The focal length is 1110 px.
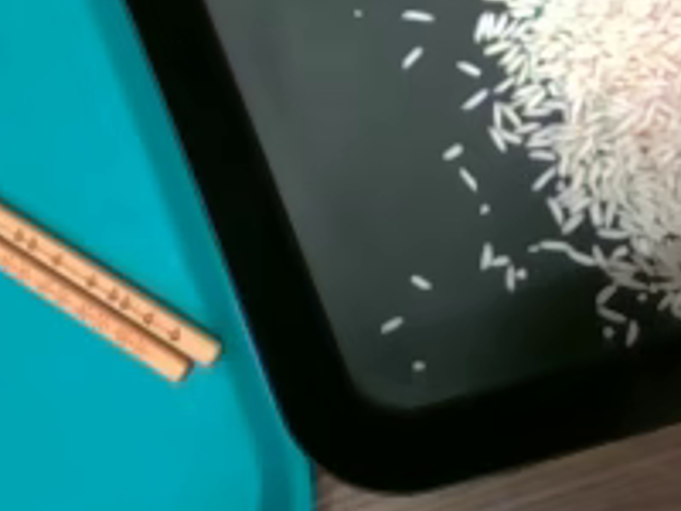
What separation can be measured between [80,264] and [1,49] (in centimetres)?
6.2

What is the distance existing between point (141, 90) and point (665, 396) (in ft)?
0.479

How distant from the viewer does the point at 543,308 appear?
28.4 centimetres

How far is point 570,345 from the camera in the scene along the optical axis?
0.934 feet

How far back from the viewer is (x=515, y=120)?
0.280m

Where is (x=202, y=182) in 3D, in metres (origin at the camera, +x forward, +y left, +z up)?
(0.278, 0.035, 0.018)

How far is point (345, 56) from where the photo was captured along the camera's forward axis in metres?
0.282

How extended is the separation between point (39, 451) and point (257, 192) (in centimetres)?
9.7

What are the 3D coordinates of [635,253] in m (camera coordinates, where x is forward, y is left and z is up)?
(0.280, -0.066, 0.000)

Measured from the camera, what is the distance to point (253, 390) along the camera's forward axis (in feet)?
0.961

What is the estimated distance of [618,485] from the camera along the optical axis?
28.8cm

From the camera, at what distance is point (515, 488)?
0.291m

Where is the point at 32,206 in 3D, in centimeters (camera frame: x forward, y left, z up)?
(29.5, 8.4, 1.4)

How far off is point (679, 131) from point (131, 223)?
0.433ft

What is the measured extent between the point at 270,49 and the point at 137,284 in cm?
7.0

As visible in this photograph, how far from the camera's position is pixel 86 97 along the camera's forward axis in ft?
0.952

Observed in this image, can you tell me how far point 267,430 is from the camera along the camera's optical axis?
0.291 meters
